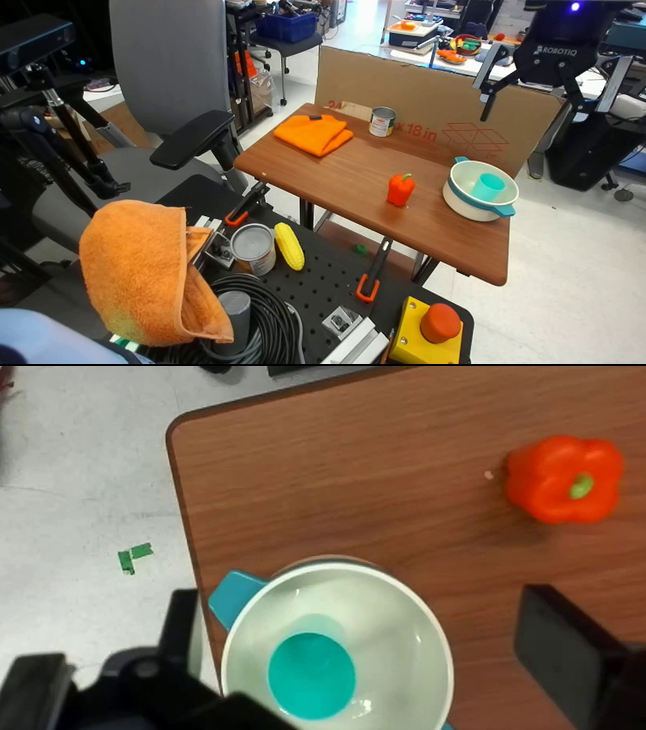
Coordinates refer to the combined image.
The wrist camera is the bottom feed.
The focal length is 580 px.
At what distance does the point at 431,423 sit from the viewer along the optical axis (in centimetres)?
36.5

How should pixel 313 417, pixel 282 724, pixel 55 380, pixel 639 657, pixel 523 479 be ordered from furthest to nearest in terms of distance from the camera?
pixel 55 380 > pixel 313 417 > pixel 523 479 > pixel 639 657 > pixel 282 724

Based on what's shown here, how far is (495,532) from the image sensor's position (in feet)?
1.224

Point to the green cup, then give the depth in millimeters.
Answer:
[311,678], 368 millimeters

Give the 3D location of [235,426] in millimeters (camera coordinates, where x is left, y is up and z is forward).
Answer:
(56, 77, 366)

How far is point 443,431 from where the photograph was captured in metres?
0.365

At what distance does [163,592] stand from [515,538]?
901 millimetres

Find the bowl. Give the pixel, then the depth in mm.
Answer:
(399, 655), 377 mm

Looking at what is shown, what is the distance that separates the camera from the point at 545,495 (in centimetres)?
31.4

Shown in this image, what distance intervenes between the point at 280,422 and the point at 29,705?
0.289 m

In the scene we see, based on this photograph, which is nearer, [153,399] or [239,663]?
[239,663]

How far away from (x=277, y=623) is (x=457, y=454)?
153 mm

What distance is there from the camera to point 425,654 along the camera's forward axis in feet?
1.177

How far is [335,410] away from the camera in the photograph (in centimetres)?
36.4

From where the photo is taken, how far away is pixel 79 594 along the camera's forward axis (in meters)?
1.155

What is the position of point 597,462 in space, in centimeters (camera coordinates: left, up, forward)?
(-13.5, 4.3, 30.8)

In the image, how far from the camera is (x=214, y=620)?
14.99 inches

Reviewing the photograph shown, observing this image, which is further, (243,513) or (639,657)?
(243,513)

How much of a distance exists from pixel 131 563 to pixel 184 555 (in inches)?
4.36
